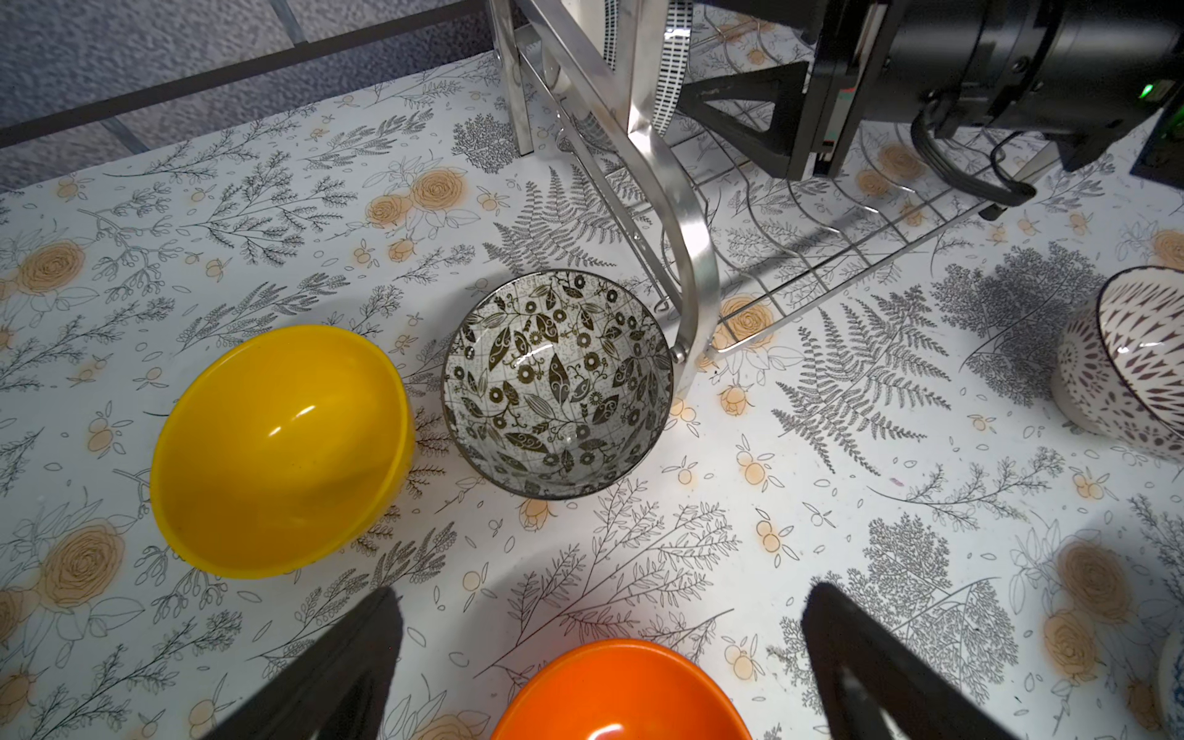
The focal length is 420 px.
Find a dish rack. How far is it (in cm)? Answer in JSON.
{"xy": [840, 235], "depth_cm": 32.7}
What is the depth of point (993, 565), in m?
0.241
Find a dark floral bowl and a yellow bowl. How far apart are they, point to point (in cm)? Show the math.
Dark floral bowl: at (557, 368), depth ~ 26.3 cm
Yellow bowl: at (285, 445), depth ~ 23.1 cm
Offset across the image ~ 15.4 cm
Depth offset = 26.3 - 23.1 = 3.2 cm
Straight-line distance = sqrt(offset across the image**2 + depth offset**2) = sqrt(15.4**2 + 3.2**2) = 15.7 cm
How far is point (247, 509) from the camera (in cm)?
21.1
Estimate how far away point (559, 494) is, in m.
0.192
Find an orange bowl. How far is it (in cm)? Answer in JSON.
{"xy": [618, 689], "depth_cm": 19.0}
